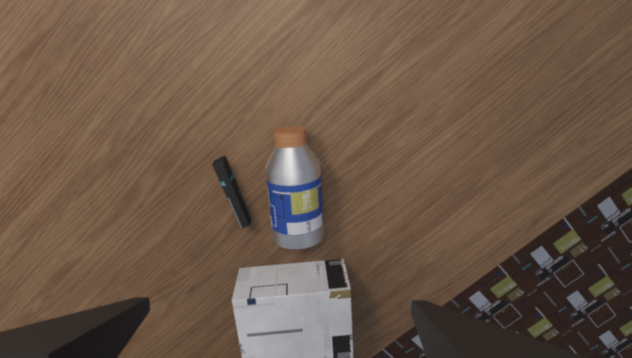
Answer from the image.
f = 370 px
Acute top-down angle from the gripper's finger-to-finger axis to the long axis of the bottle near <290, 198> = 87°
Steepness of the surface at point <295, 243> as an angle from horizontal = 6°
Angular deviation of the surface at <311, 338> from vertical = 90°
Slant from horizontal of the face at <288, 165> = 32°
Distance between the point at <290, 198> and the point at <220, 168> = 8 centimeters
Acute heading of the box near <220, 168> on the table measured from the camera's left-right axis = 72°
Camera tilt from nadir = 21°
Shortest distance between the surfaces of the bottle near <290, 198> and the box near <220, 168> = 2 centimeters
